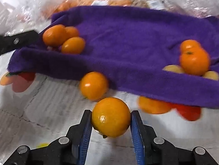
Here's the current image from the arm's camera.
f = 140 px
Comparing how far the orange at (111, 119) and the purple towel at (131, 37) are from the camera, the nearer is the orange.
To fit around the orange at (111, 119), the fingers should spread three centimetres.
